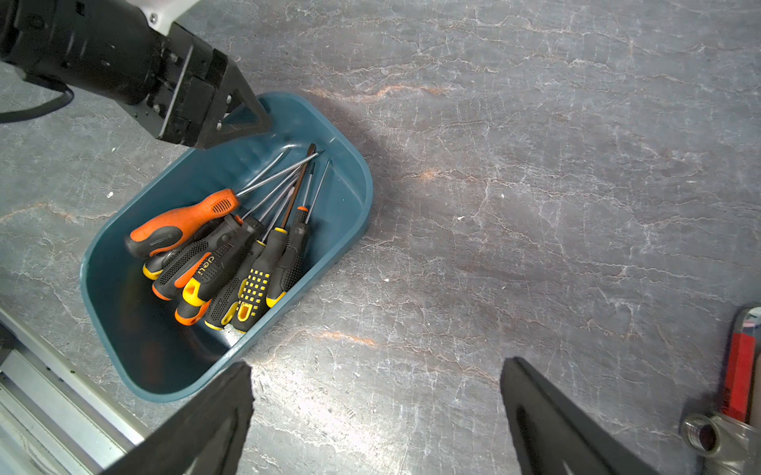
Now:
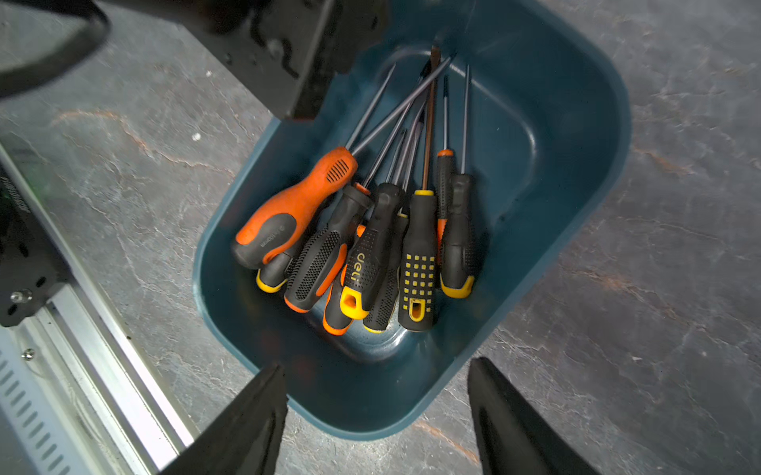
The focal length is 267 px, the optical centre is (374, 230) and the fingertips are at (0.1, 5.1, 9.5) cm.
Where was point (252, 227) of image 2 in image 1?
[145, 230]
